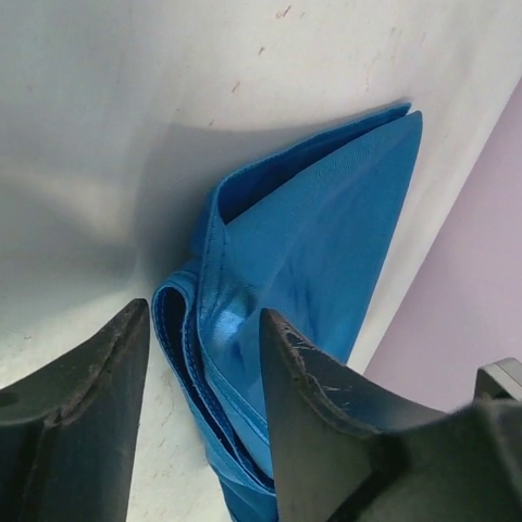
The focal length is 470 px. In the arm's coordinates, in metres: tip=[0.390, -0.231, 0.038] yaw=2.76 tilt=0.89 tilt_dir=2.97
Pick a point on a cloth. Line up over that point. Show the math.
Cloth: at (291, 238)
Where the gripper would land: (194, 312)
Gap right in the picture: about 0.057 m
Gap up in the picture: about -0.003 m
Picture right, in the arm's axes = (cos(yaw), sin(yaw)) = (cos(2.76), sin(2.76)) = (-0.928, 0.372)
Picture up, in the arm's axes = (-sin(yaw), cos(yaw)) = (-0.372, -0.928)
Move = gap right * picture right + gap up * picture up = 0.057 * (-0.928, 0.372) + (-0.003) * (-0.372, -0.928) = (-0.052, 0.024) m
Goal = tip + move = (0.390, -0.231) + (-0.052, 0.024) = (0.338, -0.207) m
Length of the move = sqrt((-0.052)^2 + 0.024^2) = 0.057 m
Already lined up (within 0.02 m)? 0.057 >= 0.02, so no
